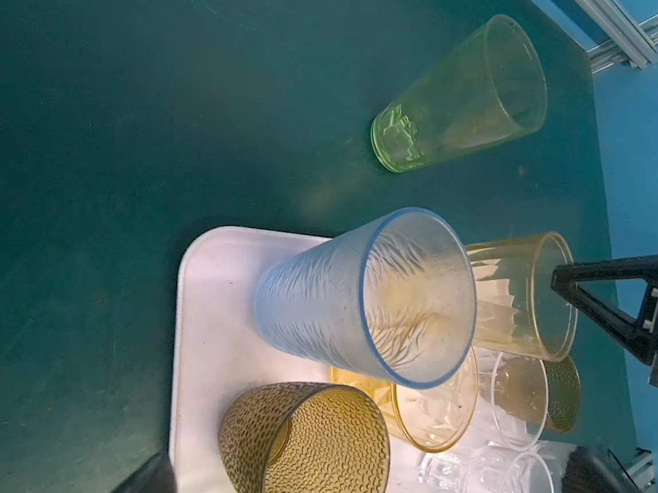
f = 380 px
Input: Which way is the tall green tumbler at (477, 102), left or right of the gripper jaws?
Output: In the photo, the tall green tumbler at (477, 102) is found to the right of the gripper.
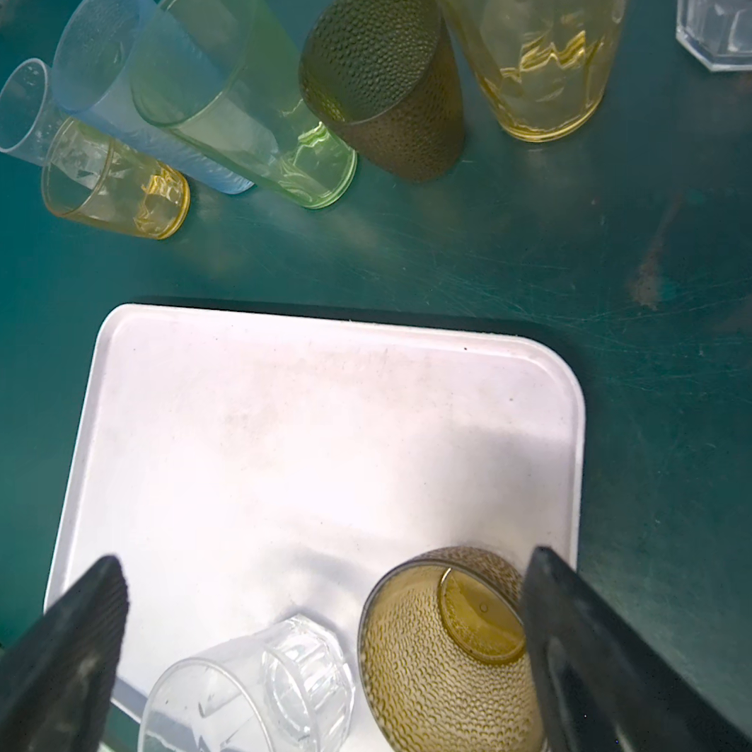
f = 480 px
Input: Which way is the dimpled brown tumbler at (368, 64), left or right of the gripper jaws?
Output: In the photo, the dimpled brown tumbler at (368, 64) is found to the right of the gripper.
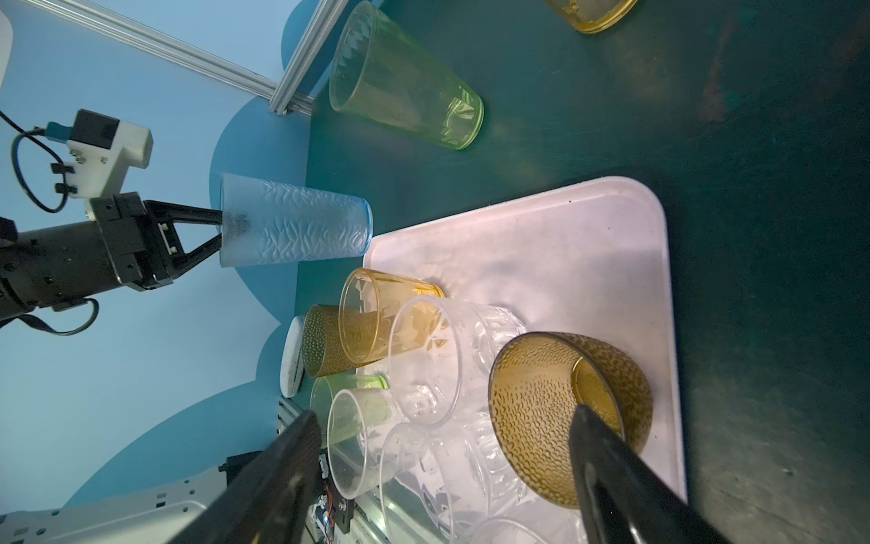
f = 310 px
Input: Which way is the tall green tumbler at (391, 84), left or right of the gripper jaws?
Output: In the photo, the tall green tumbler at (391, 84) is found to the left of the gripper.
